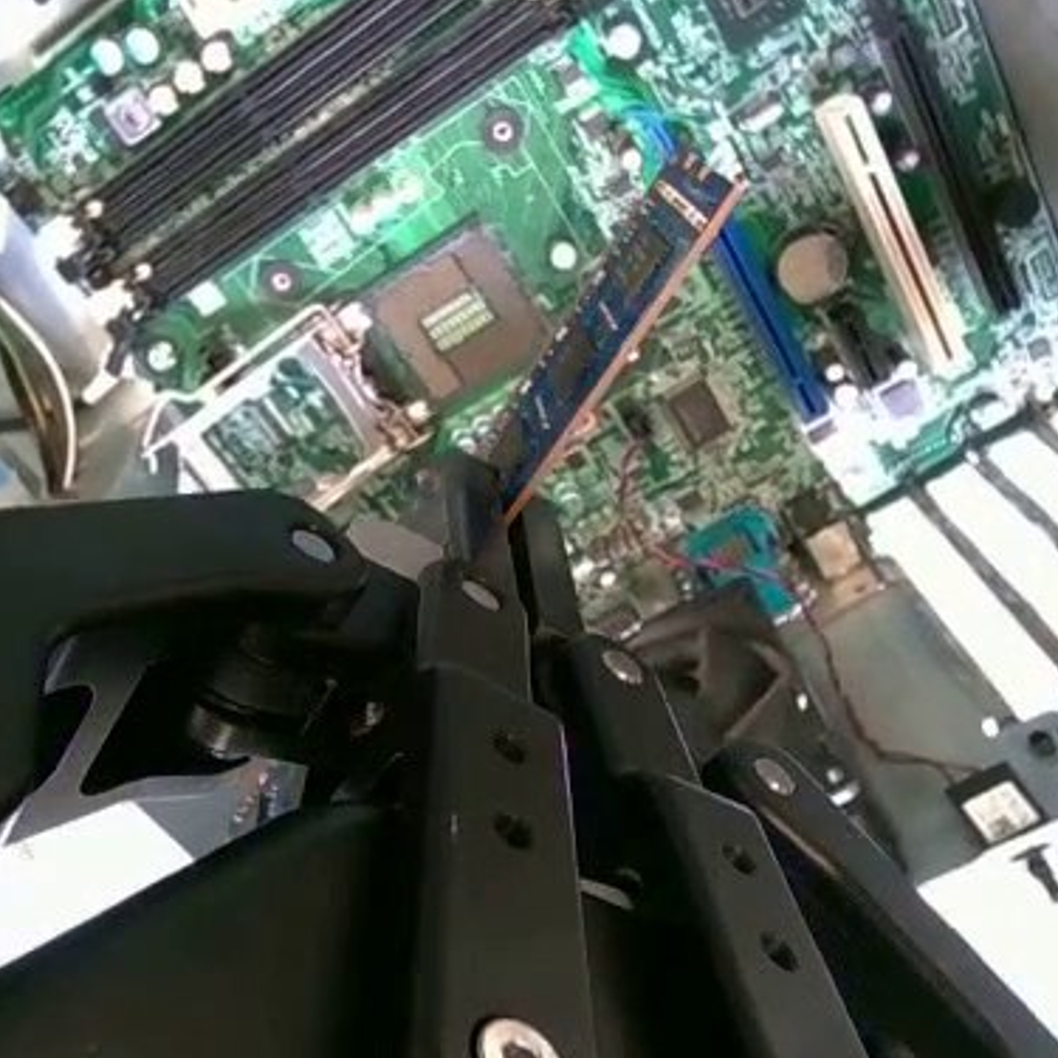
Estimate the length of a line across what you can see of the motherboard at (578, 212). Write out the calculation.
Actual span ≈ 25.1 cm
Edges: (161, 390), (987, 38)
Span in pixels = sqrt((987 - 161)^2 + (390 - 38)^2) = 898 px
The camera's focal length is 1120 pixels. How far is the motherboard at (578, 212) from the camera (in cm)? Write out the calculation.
Distance from the camera = focal length * actual span / span in pixels = 1120 * 25.1 / 898 = 31.3 cm
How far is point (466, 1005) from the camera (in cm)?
6.4
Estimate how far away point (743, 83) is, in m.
0.300
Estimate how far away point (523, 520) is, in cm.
15.1
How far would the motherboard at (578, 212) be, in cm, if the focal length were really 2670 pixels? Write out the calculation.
Distance from the camera = focal length * actual span / span in pixels = 2670 * 25.1 / 898 = 74.6 cm
